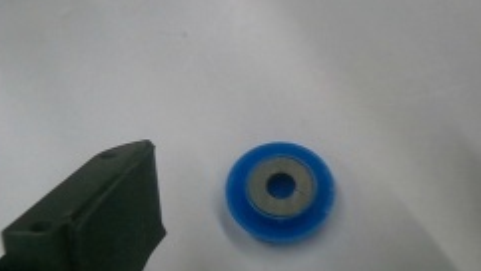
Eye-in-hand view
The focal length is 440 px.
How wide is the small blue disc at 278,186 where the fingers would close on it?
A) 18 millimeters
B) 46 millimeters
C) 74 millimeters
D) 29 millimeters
D
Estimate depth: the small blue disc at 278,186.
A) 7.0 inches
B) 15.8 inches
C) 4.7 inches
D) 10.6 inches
C
